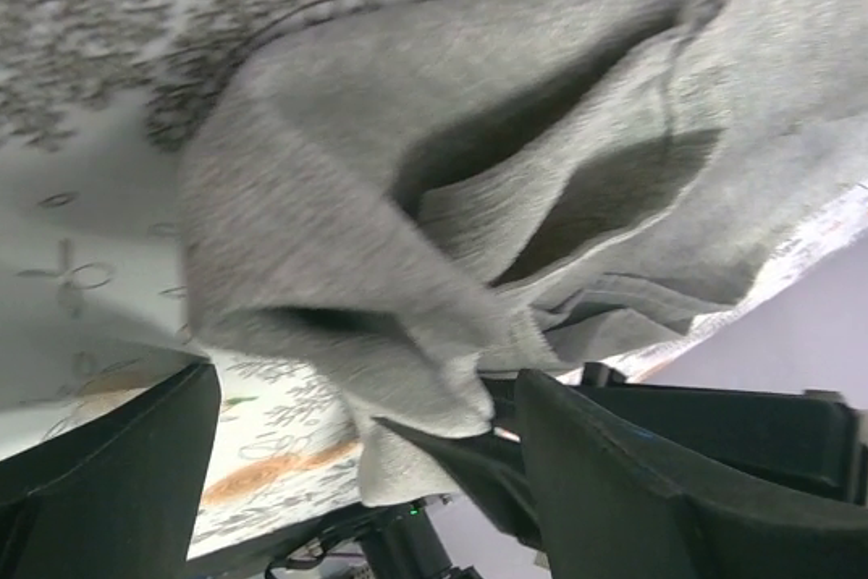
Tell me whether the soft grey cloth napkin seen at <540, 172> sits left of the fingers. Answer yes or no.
No.

